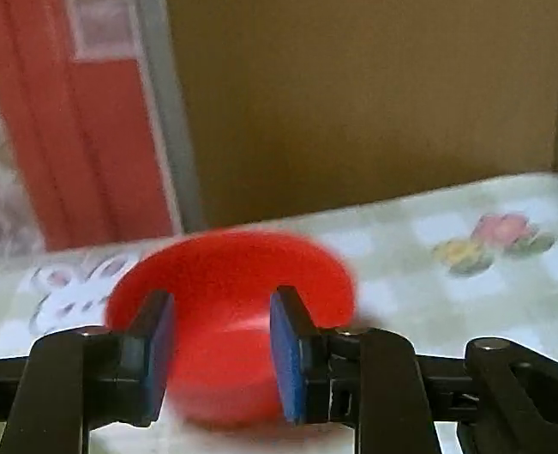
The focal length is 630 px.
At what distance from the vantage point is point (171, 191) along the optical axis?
462 millimetres

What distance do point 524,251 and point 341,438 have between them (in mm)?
179

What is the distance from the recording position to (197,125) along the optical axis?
1.607 ft

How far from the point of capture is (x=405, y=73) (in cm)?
45.2

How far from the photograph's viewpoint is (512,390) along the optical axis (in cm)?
7.9

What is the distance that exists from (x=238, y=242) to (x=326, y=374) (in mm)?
252

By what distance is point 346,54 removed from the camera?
0.447 m

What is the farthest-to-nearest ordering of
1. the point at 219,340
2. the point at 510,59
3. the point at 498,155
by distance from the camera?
the point at 498,155 → the point at 510,59 → the point at 219,340

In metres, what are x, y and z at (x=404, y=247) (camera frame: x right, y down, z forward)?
(0.081, 0.014, 0.411)

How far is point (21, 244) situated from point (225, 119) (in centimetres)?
19.2

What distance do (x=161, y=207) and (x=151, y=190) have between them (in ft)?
0.050

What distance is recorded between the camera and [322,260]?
32.4 centimetres

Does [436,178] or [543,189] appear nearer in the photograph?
[543,189]

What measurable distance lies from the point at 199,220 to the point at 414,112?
185 mm

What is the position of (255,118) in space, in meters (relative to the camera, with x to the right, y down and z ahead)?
(-0.018, -0.081, 0.480)

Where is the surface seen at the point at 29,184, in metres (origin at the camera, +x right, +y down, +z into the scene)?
(-0.185, -0.029, 0.453)

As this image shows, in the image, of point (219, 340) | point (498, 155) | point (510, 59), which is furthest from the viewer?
point (498, 155)

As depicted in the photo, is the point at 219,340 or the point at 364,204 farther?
the point at 364,204

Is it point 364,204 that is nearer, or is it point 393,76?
point 393,76

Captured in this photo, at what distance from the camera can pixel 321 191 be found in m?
0.510

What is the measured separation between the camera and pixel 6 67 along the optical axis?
0.399 m

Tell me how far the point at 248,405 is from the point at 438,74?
0.289 metres

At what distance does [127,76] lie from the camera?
16.26 inches
